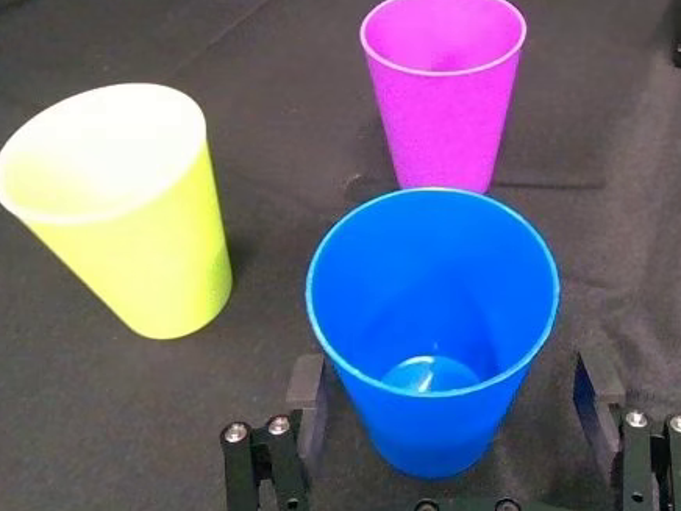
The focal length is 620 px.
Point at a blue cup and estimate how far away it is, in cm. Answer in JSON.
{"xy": [431, 289], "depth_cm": 20.6}
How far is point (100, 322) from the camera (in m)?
0.243
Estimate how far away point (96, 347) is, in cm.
23.5
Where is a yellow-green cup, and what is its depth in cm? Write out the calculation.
Location: (105, 175)
Endpoints: (50, 107), (230, 280)
Span in pixels = √((230 − 50)² + (280 − 107)²) = 250 px
Physical span ≈ 8.9 cm
Distance = focal length × physical span / span in pixels = 620 × 8.9 / 250 = 22.1 cm
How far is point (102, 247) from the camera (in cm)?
18.1
